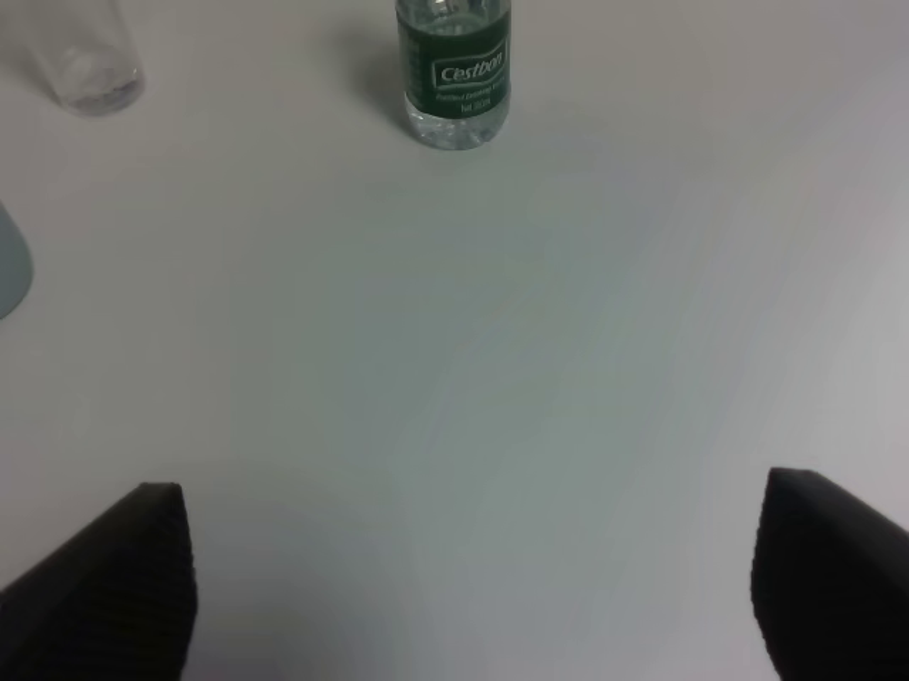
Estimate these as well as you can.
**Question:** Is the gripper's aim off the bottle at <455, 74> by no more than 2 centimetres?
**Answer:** nope

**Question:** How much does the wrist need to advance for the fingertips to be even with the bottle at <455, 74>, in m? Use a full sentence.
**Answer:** Projected onto the approach axis, the distance from the fingertips to the bottle at <455, 74> comes to 0.366 metres.

